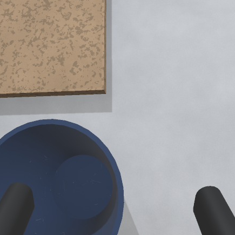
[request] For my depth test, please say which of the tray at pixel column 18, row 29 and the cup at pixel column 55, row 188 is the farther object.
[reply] the tray
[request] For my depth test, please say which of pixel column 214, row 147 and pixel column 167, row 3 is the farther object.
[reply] pixel column 167, row 3
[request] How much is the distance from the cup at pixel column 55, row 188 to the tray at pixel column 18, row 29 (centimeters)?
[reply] 17 centimetres
